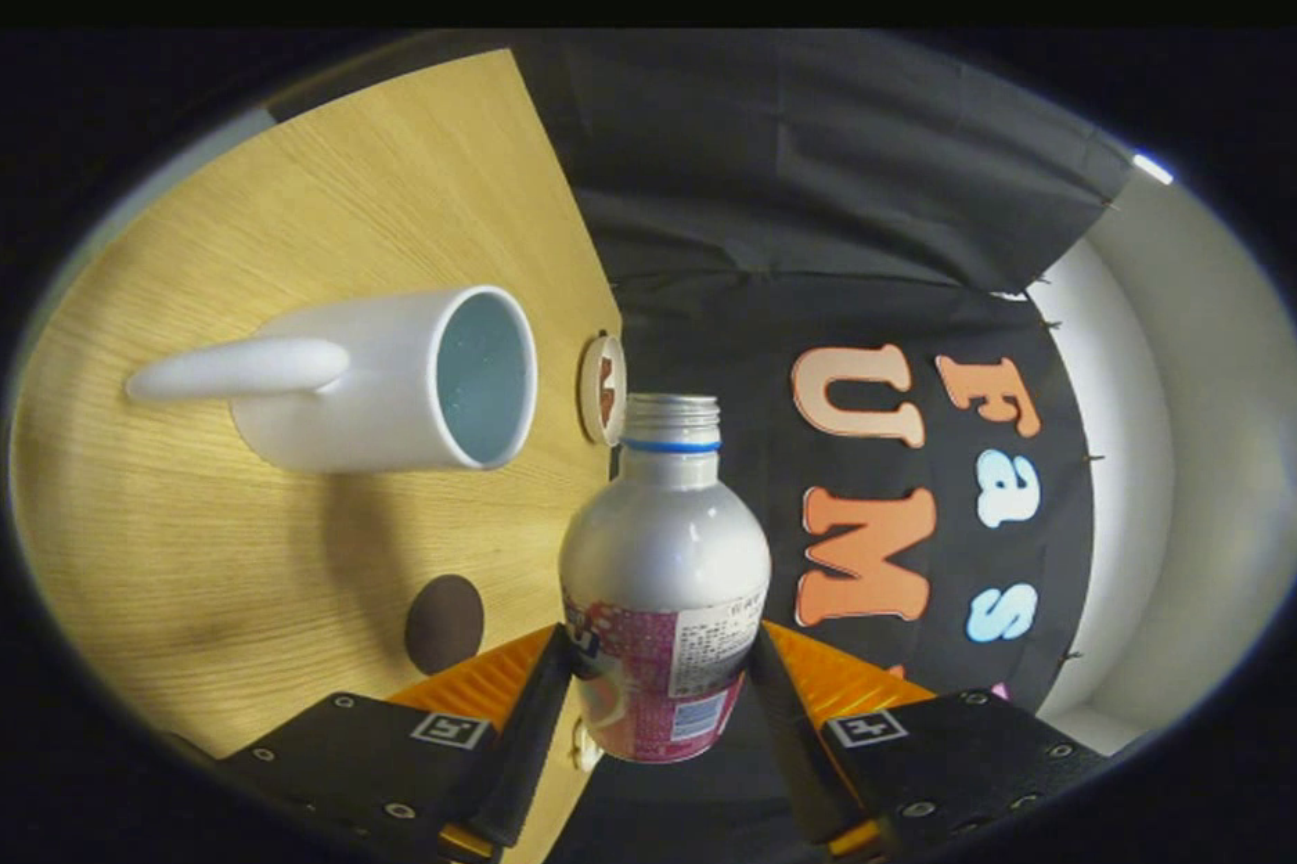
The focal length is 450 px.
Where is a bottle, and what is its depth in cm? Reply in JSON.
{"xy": [665, 564], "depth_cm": 10.5}
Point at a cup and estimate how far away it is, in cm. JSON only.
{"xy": [402, 380], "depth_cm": 8.6}
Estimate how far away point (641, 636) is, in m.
0.108
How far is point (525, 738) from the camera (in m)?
0.080
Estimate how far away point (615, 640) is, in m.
0.111
